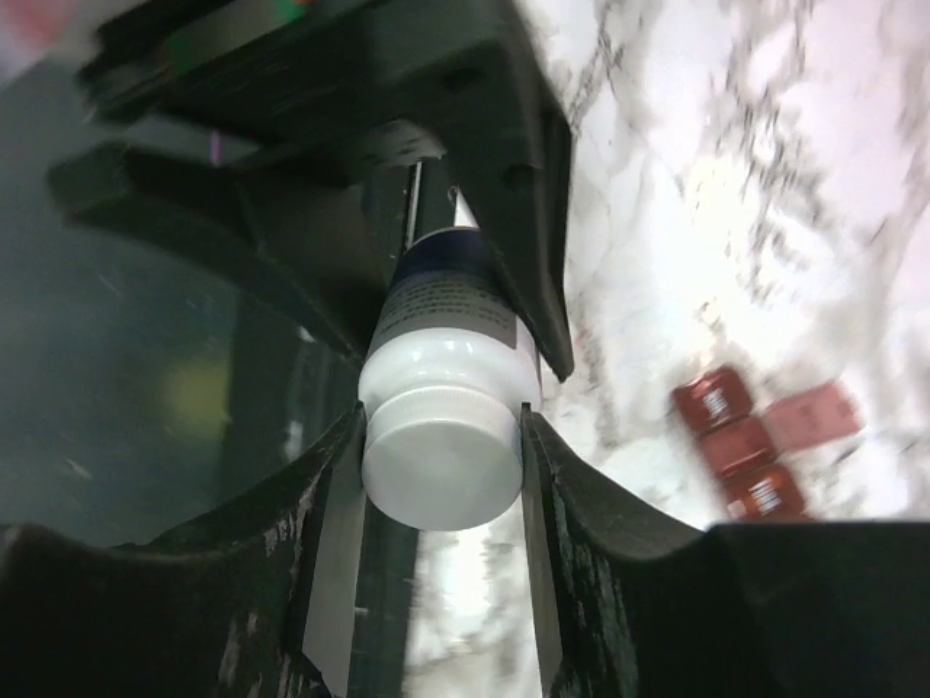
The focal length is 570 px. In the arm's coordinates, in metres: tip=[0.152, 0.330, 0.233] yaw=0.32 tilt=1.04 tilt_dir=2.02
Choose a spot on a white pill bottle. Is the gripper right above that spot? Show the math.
White pill bottle: at (451, 374)
Spot straight below the gripper: (445, 427)
Gap right in the picture: about 0.005 m
Gap up in the picture: about 0.012 m
Picture right, in the arm's axes = (cos(yaw), sin(yaw)) = (cos(0.32), sin(0.32)) = (0.949, 0.315)
Picture up, in the arm's axes = (-sin(yaw), cos(yaw)) = (-0.315, 0.949)
Move = gap right * picture right + gap up * picture up = 0.005 * (0.949, 0.315) + 0.012 * (-0.315, 0.949) = (0.001, 0.013) m
New position = tip + move = (0.152, 0.330) + (0.001, 0.013) = (0.153, 0.343) m
Distance to move = sqrt(0.001^2 + 0.013^2) = 0.013 m
Lined up (within 0.02 m)? 0.013 < 0.02, so yes
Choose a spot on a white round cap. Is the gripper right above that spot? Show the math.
White round cap: at (443, 451)
Spot straight below the gripper: (445, 427)
Gap right in the picture: about 0.005 m
Gap up in the picture: about -0.006 m
Picture right, in the arm's axes = (cos(yaw), sin(yaw)) = (cos(0.32), sin(0.32)) = (0.949, 0.315)
Picture up, in the arm's axes = (-sin(yaw), cos(yaw)) = (-0.315, 0.949)
Move = gap right * picture right + gap up * picture up = 0.005 * (0.949, 0.315) + (-0.006) * (-0.315, 0.949) = (0.007, -0.004) m
New position = tip + move = (0.152, 0.330) + (0.007, -0.004) = (0.159, 0.326) m
Distance to move = sqrt(0.007^2 + (-0.004)^2) = 0.008 m
Lined up (within 0.02 m)? 0.008 < 0.02, so yes
